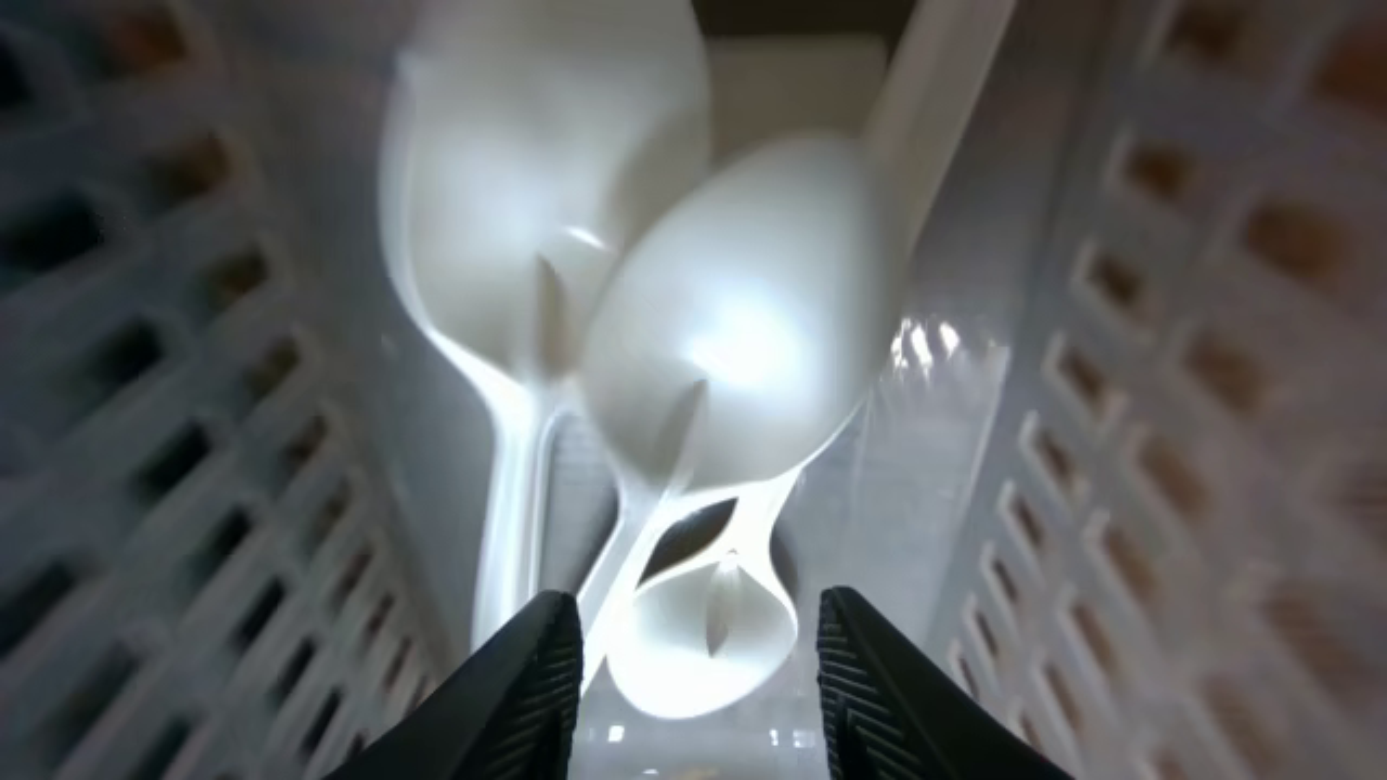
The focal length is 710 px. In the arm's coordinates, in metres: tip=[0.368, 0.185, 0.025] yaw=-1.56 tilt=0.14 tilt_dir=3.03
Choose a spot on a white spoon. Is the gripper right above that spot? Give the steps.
White spoon: pixel (744, 323)
Spot straight below the gripper: (689, 523)
Error right in the image ≈ 0.006 m
Error up in the image ≈ 0.038 m
Image right, in the arm's axes = (cos(yaw), sin(yaw)) = (cos(-1.56), sin(-1.56)) = (0.011, -1.000)
Image up, in the arm's axes = (-sin(yaw), cos(yaw)) = (1.000, 0.011)
Move = error right · image right + error up · image up = 0.006 · (0.011, -1.000) + 0.038 · (1.000, 0.011) = (0.038, -0.006) m
Target = tip + move = (0.368, 0.185) + (0.038, -0.006) = (0.406, 0.179) m
Length of the move = √(0.038² + (-0.006)²) = 0.038 m
Lined up (within 0.02 m)? 0.038 ≥ 0.02, so no
